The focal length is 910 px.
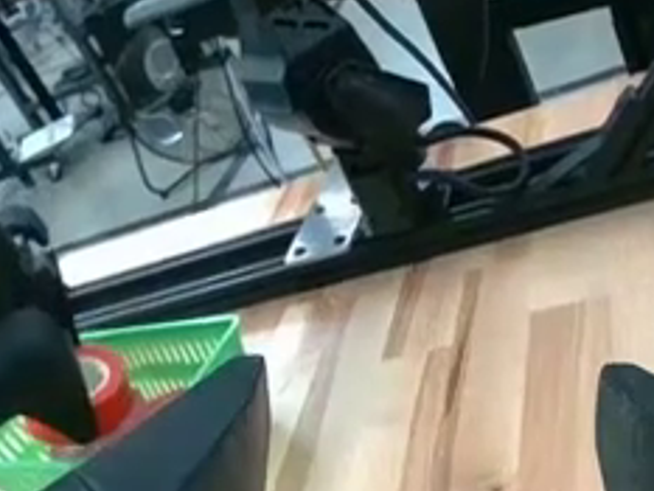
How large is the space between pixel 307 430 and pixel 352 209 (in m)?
0.182

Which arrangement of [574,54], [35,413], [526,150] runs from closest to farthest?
[35,413] → [526,150] → [574,54]

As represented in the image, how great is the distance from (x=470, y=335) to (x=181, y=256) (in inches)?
11.09

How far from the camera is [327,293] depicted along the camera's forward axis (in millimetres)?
601

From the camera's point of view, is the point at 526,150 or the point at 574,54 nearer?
the point at 526,150

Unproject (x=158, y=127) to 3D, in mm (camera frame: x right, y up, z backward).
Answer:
(-646, 455, -3525)

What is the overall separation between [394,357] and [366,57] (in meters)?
0.179

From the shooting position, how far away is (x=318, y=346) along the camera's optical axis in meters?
0.554

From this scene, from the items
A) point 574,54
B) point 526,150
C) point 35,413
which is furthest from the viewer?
point 574,54

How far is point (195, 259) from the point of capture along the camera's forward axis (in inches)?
27.22

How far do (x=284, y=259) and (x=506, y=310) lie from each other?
0.189m

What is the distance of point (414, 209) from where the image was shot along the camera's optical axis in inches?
22.84

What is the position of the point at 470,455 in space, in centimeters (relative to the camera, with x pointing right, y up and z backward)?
(6.7, -9.9, -42.5)

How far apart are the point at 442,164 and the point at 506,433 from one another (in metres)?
0.295

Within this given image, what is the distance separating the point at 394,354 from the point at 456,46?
1.391 ft

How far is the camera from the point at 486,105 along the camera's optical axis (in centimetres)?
86.7

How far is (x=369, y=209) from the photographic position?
0.588m

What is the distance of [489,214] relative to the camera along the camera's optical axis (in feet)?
1.846

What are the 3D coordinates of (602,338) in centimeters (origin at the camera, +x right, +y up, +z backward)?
(13.8, -4.6, -45.1)

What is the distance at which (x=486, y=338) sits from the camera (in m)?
0.492

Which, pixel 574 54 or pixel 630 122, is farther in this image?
pixel 574 54

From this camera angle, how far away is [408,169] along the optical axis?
0.573 m
